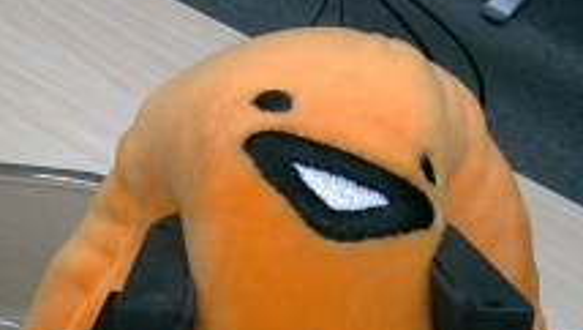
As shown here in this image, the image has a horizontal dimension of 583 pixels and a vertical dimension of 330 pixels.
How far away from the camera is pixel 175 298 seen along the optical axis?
2.73 inches

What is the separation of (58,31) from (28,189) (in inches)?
11.39

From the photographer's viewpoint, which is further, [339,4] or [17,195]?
[339,4]

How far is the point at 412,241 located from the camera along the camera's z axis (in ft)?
0.261

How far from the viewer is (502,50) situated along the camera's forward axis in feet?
5.294

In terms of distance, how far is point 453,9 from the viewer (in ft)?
5.582

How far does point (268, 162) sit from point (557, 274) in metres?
0.400

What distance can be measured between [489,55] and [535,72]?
0.397 feet

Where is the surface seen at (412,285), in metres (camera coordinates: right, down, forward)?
(0.016, 0.016, 0.078)

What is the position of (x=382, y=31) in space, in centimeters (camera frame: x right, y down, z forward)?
(23.3, -34.3, 159.9)

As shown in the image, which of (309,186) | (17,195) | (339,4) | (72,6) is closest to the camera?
(309,186)

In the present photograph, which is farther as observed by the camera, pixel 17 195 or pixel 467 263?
pixel 17 195

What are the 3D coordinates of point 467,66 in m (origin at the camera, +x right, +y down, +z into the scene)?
(0.438, -0.243, 1.554)

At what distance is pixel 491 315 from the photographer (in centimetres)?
7.1

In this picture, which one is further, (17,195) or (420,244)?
(17,195)

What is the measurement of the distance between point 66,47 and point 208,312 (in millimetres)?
478

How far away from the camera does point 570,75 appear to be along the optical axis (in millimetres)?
1591

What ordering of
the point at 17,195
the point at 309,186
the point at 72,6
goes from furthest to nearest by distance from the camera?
the point at 72,6, the point at 17,195, the point at 309,186

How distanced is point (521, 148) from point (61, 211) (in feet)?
4.230

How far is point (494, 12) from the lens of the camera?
5.485 feet

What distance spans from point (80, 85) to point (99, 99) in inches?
0.89

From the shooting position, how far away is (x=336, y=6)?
5.379ft

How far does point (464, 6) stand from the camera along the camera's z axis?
5.623ft
